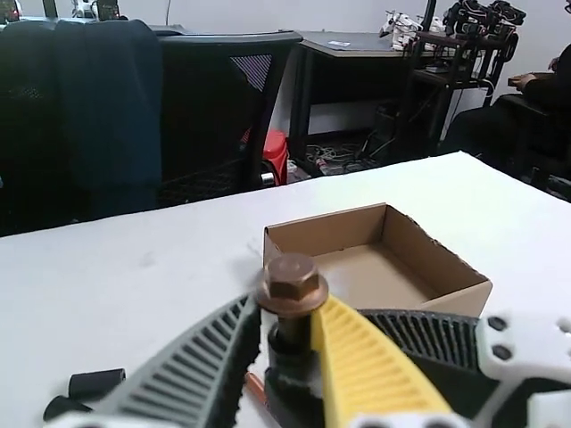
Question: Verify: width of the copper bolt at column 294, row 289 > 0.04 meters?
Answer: no

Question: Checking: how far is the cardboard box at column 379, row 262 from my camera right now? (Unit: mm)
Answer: 423 millimeters

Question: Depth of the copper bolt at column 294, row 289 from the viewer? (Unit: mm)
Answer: 108 millimeters

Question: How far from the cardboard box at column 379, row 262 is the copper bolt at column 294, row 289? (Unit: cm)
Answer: 33.0 centimeters

